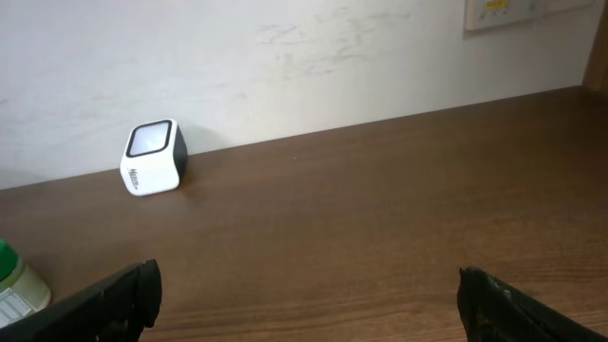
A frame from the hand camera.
### what's the in-plane offset to the jar from the tool tip's line
In centimeters, please. Roughly is fine. Reply in plain English.
28 cm left and 17 cm down in the gripper's frame.

### how far till the fingertips are even with the jar
In centimeters, please. Roughly is fine. Reply in plain English.
About 16 cm along the axis.

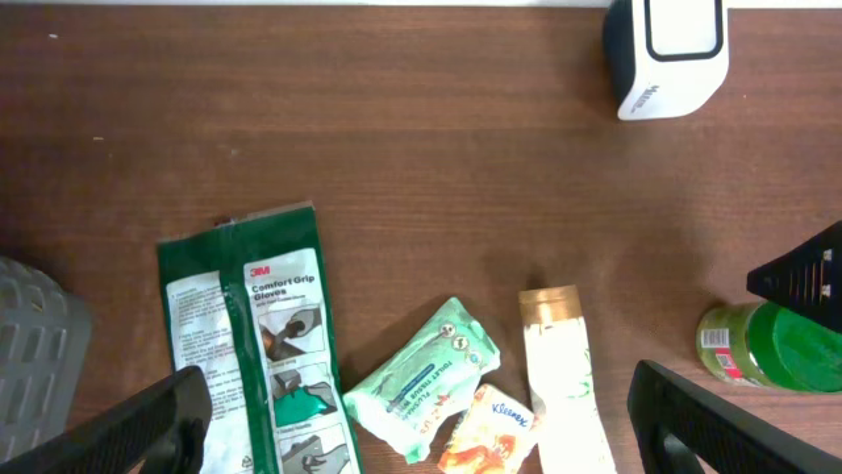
### what's the in-plane offset to the orange packet from the tool tip's line
In centimeters, please. Roughly is fine. Reply in plain English.
5 cm right and 21 cm down in the gripper's frame.

### how far till the fingertips are even with the green lid at column 796, row 348
In centimeters, please. Roughly is fine. Reply in plain English.
About 16 cm along the axis.

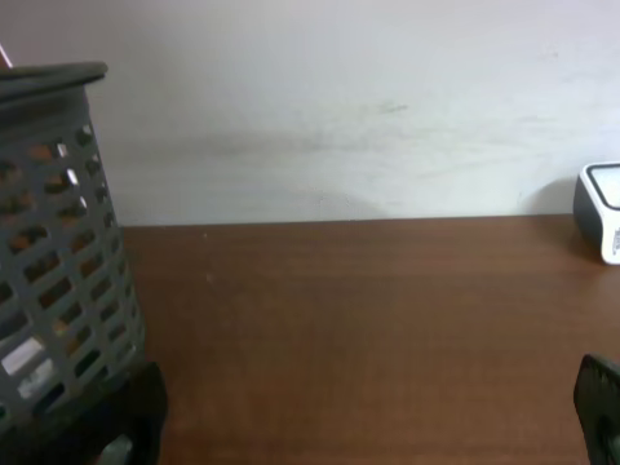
### how far till the fingertips are even with the grey perforated basket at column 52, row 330
In centimeters, please. Roughly is fine. Reply in plain English.
About 16 cm along the axis.

